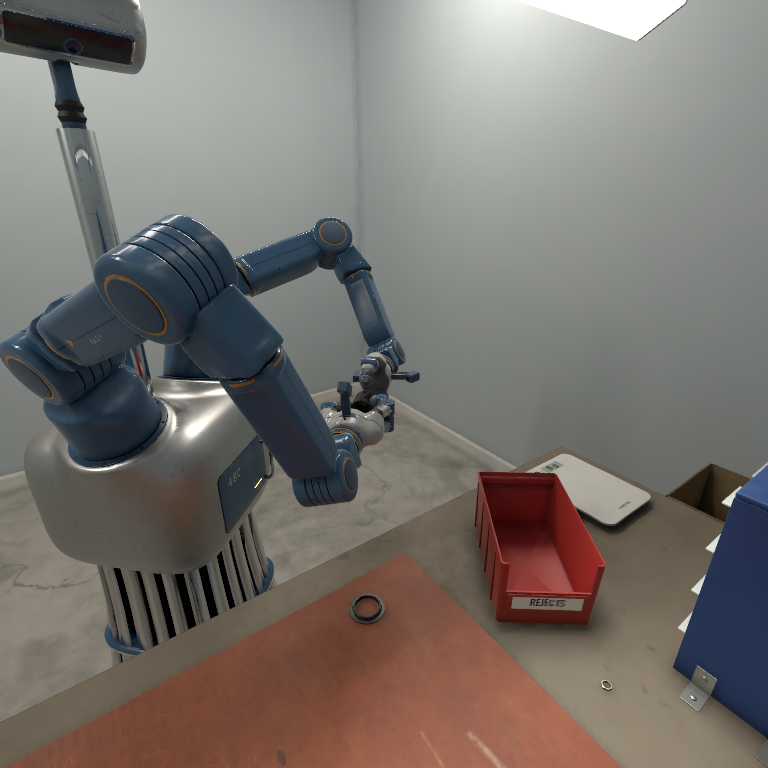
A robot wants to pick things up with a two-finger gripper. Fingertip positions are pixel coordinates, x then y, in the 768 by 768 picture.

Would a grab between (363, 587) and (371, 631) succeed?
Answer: Yes

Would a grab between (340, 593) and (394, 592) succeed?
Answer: No

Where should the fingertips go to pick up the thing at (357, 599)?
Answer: [[346, 609], [388, 607]]

